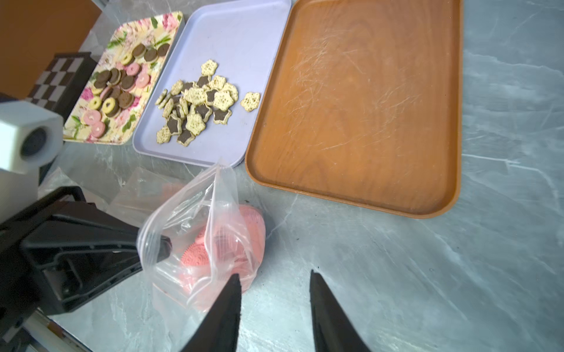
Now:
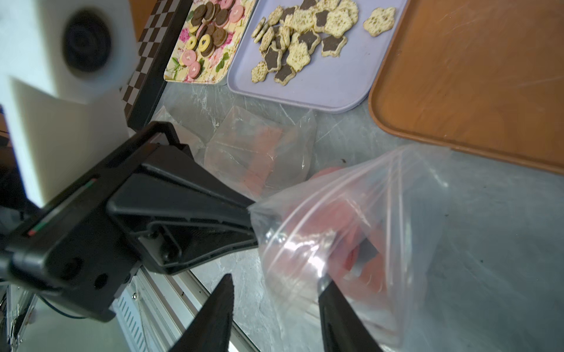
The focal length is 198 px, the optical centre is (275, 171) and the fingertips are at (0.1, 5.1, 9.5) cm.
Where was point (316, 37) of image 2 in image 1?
[208, 109]
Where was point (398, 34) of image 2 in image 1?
[261, 112]
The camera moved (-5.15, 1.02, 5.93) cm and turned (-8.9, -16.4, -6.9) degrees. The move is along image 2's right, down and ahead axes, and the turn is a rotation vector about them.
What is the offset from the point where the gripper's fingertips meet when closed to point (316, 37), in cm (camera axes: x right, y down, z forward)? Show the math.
Match in image 1: (208, 109)
Lens distortion: small
Without the rotation = (208, 109) rotated by (8.9, 16.4, 6.9) degrees = (275, 73)
Parallax in x = 275 - 316 = -41 px
Pixels from centre = 275 - 275 = 0 px
Depth = (focal length · move right - pixels from centre · move ahead) / parallax = (198 · (-5.15) - 0 · 5.93) / (-41) = (-1019.7 - 0) / (-41) = -1019.7 / (-41) = 24.9 cm
Right of the camera ≈ 5.2 cm
Down from the camera ≈ -15.8 cm
Offset = (right, down, depth) - fingertips = (5.2, -15.8, 24.9) - (0.1, 5.1, 9.5) = (5.1, -20.9, 15.4) cm
Would closing now pinch that exact spot? no
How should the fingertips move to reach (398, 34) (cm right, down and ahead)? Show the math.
Match in image 1: (261, 112)
Lens distortion: small
Without the rotation = (261, 112) rotated by (8.9, 16.4, 6.9) degrees = (329, 76)
Parallax in x = 329 - 398 = -69 px
Pixels from centre = 329 - 275 = 54 px
Depth = (focal length · move right - pixels from centre · move ahead) / parallax = (198 · (-5.15) - 54 · 5.93) / (-69) = (-1019.7 - 320.22) / (-69) = -1339.92 / (-69) = 19.4 cm
Right of the camera ≈ 12.1 cm
Down from the camera ≈ -12.6 cm
Offset = (right, down, depth) - fingertips = (12.1, -12.6, 19.4) - (0.1, 5.1, 9.5) = (12.0, -17.7, 9.9) cm
Would closing now pinch that exact spot? no
